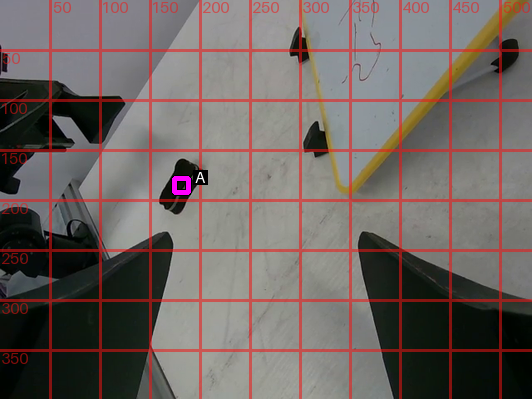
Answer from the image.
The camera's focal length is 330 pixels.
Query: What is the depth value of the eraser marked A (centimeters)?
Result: 42.9
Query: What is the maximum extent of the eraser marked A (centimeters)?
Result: 7.1
